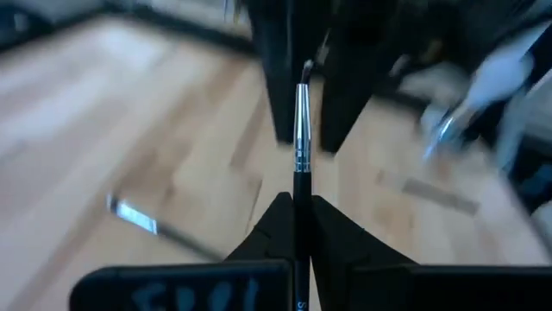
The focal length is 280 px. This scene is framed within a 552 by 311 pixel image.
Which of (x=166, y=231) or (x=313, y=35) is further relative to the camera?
(x=166, y=231)

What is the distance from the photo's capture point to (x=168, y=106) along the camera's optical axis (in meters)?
0.356

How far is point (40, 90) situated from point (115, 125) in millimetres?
103

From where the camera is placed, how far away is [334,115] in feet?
0.469

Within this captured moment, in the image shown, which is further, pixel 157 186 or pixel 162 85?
pixel 162 85

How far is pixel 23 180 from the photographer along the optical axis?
0.779 feet

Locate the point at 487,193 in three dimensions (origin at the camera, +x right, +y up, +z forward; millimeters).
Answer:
(297, -51, 392)

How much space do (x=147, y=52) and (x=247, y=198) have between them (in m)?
0.310

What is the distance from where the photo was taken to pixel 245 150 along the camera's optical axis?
0.334 m

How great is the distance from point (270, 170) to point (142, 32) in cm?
35.8

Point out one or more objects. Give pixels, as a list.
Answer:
- thin dark brush (301,130)

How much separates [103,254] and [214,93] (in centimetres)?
25.5

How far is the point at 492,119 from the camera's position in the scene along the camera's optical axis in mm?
456

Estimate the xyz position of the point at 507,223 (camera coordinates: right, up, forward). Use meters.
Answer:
(0.296, -0.084, 0.357)

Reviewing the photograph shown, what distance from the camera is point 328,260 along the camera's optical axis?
7.4cm

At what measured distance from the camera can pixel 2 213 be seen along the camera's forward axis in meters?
0.214

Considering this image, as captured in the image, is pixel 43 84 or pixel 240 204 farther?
pixel 43 84

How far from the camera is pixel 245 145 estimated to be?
340 millimetres
